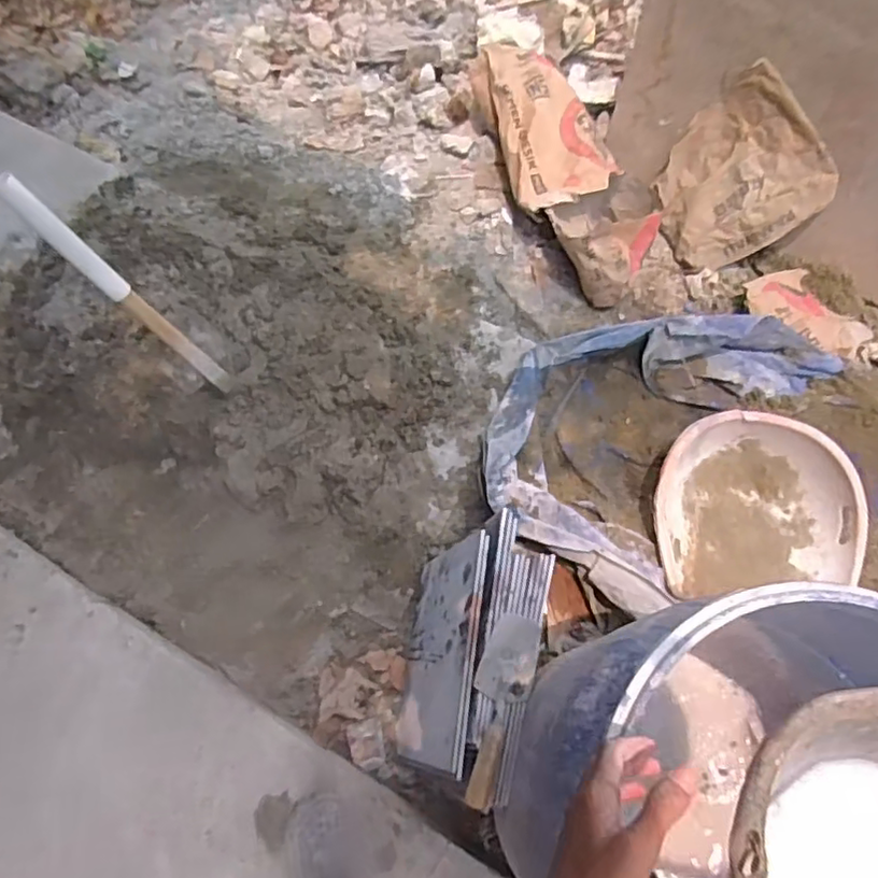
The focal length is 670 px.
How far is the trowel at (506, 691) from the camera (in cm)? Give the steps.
Edges: (524, 616), (466, 804)
True size ~ 31.0 cm
Size in the image = sqrt((524 - 466)**2 + (804 - 616)**2) = 197 px
Depth = focal length * true size / size in the image = 670 * 31.0 / 197 = 105.4 cm
